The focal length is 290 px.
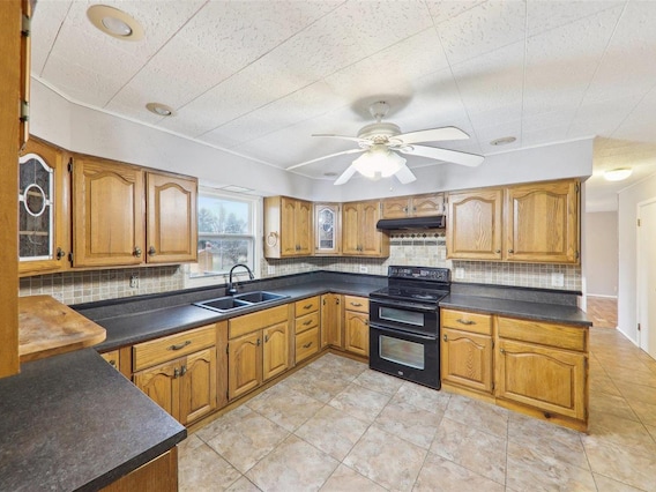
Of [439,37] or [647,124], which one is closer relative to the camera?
[439,37]

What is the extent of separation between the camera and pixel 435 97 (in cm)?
179

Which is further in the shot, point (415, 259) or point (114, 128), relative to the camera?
point (415, 259)

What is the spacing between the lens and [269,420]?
2.30 m

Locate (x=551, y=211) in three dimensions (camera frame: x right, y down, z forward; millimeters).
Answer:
(1956, -297, 2564)

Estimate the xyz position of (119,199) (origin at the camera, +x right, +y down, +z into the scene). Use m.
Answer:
(-1.46, -0.33, 2.01)

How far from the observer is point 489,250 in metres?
2.83

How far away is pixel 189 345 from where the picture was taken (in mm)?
2114

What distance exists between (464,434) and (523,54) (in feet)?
8.05

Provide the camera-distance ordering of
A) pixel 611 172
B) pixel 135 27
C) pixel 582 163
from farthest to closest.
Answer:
pixel 611 172 → pixel 582 163 → pixel 135 27

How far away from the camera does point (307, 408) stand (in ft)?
8.14

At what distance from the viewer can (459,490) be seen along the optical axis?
5.59 ft

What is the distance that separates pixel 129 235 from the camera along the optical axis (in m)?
2.05

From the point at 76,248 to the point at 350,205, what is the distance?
283 centimetres

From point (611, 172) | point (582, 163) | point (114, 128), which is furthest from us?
point (611, 172)

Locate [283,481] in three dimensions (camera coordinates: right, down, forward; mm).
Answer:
(-270, 1419, 1745)

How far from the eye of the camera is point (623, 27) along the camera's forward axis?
4.00 feet

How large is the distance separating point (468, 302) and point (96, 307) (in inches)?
124

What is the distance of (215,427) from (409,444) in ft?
4.77

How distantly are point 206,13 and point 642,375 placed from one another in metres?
4.85

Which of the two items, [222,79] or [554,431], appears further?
[554,431]

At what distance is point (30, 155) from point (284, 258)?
7.78 ft

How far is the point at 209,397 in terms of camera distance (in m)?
2.25
